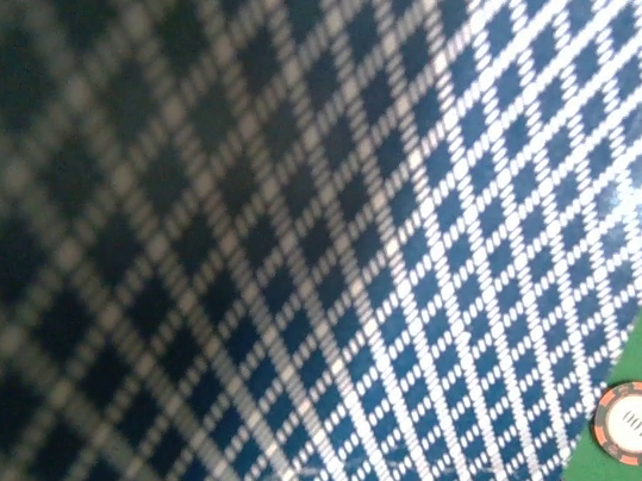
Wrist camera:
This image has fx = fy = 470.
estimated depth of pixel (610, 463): 22 centimetres
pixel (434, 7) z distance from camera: 2 centimetres
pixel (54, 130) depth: 2 centimetres
